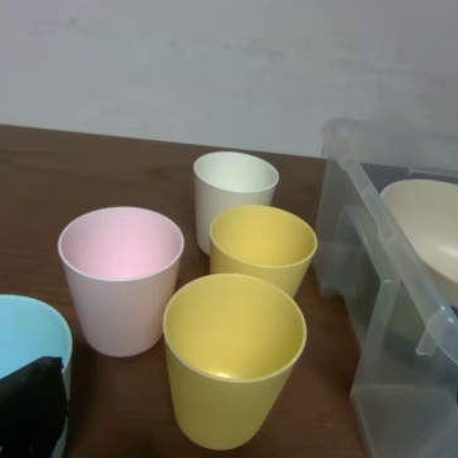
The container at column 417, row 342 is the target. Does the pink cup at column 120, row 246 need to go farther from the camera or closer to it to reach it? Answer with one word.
closer
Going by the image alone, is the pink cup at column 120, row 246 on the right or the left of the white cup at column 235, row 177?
left
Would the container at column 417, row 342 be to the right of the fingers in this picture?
yes
